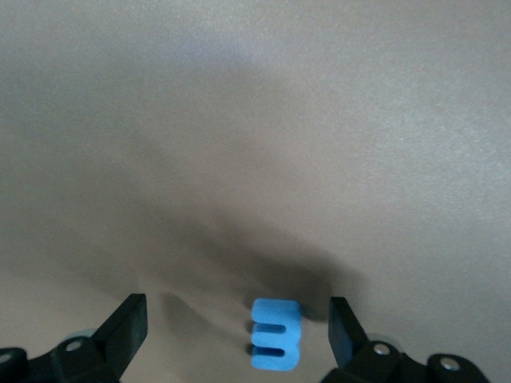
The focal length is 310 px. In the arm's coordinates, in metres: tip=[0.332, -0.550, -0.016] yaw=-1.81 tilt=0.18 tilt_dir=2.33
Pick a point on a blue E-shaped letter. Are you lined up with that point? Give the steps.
Blue E-shaped letter: at (275, 336)
Going straight down, the gripper lands at: (238, 311)
Gap right in the picture ≈ 0.020 m
Gap up in the picture ≈ 0.000 m
Picture right, in the arm's axes = (cos(yaw), sin(yaw)) = (cos(-1.81), sin(-1.81)) = (-0.237, -0.972)
Picture up, in the arm's axes = (-sin(yaw), cos(yaw)) = (0.972, -0.237)
Move = gap right × picture right + gap up × picture up = 0.020 × (-0.237, -0.972) + 0.000 × (0.972, -0.237) = (-0.005, -0.019) m
Target = tip + move = (0.332, -0.550) + (-0.005, -0.019) = (0.327, -0.569) m
Distance to move = √((-0.005)² + (-0.019)²) = 0.01965 m
Lined up (within 0.02 m)? 0.01965 < 0.02, so yes
